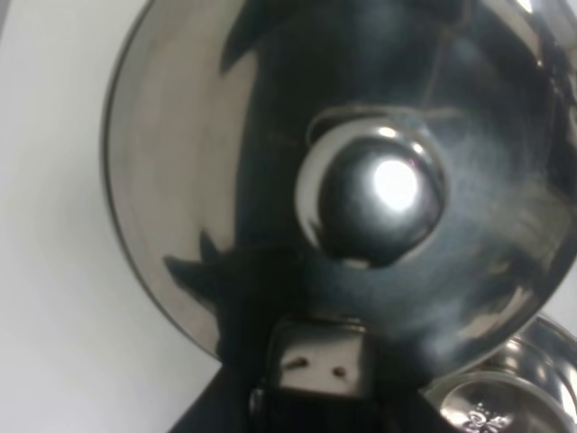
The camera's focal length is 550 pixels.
Question: Please estimate how far the surface at <107, 76> lies from the surface at <41, 98>. No need to be exact.
Answer: Approximately 4 centimeters.

Question: Where along the depth axis is the surface at <41, 98>, counting from the camera? No need to be exact.
Answer: The depth is 28 centimeters.

Question: I want to know how far the surface at <250, 410> is from the camera. No need to be exact.
Answer: The camera is 9 centimeters from the surface at <250, 410>.

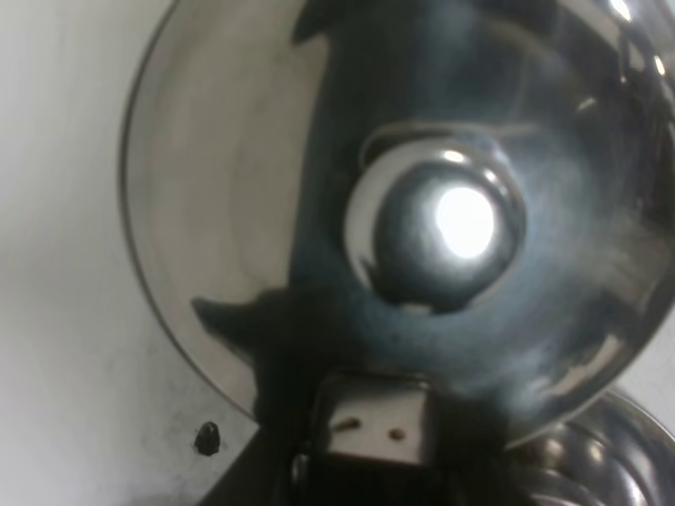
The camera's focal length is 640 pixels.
Question: Please estimate how far the surface at <157, 449> lies from the surface at <61, 135>. No need to be exact.
Answer: Approximately 10 centimeters.

Question: Where along the depth axis is the surface at <110, 458>, counting from the camera? No need to be exact.
Answer: The depth is 19 centimeters.

Question: I want to know how far the surface at <61, 135> is from the camera. No need to be exact.
Answer: The camera is 19 centimeters from the surface at <61, 135>.

